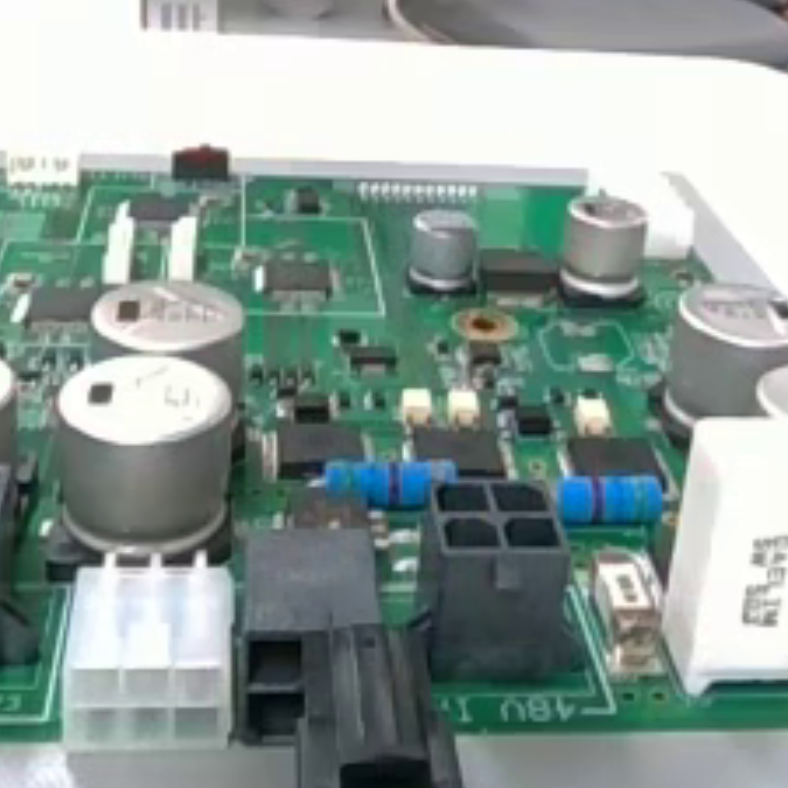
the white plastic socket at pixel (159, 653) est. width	1.4cm
